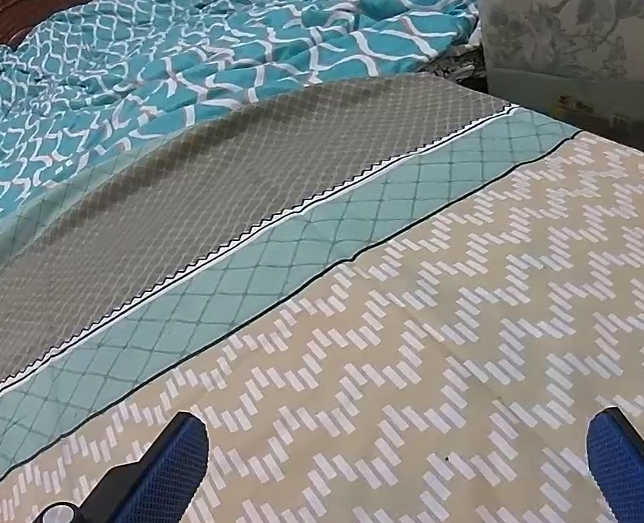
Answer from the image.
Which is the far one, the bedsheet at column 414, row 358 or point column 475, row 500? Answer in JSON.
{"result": "bedsheet at column 414, row 358"}
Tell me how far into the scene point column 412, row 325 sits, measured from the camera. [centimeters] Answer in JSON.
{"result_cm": 25.1}
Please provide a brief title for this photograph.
Patterned fabrics on a bed
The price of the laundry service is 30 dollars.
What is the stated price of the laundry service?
The stated price of the laundry service is 30 dollars.
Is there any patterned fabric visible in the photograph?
Yes, patterned fabric is visible.
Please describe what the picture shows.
The picture shows a beige, aqua and grey patterned sheet spread out beside a crumpled turquoise and white fabric, with two dark blue gripper fingers at the lower edge.
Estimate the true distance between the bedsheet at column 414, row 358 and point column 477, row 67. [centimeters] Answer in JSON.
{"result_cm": 60.1}
